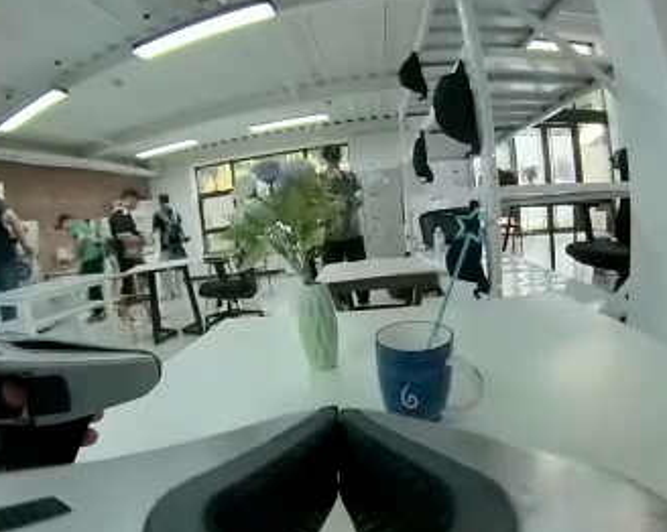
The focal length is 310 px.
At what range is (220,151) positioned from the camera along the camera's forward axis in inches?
181.16

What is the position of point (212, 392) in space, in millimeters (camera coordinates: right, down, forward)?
(-172, 182, 409)

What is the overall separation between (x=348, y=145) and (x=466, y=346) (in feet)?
15.893

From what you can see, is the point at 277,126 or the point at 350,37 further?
the point at 277,126

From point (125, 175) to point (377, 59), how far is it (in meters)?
4.814

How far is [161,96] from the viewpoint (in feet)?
12.088

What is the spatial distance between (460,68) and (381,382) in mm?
939

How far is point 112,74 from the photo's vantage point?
110.21 inches

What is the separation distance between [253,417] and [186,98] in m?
4.894

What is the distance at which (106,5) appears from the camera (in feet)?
5.700

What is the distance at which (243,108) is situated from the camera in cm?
427.1

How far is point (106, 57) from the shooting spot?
7.900 ft

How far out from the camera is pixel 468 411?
31.2cm

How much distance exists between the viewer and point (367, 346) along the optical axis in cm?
53.3

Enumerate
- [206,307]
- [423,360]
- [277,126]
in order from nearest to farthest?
1. [423,360]
2. [206,307]
3. [277,126]

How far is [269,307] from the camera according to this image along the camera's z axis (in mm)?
3833

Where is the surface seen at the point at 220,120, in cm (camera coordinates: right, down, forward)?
(-177.3, -226.3, 437.3)

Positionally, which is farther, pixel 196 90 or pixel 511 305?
pixel 196 90

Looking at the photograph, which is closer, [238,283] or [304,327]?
[304,327]

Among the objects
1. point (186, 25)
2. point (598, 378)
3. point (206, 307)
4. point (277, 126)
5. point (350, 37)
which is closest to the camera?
point (598, 378)

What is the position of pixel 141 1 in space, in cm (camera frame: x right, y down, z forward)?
(-163.2, -221.2, 183.1)

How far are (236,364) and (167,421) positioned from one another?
167 millimetres

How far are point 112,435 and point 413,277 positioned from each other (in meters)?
1.535
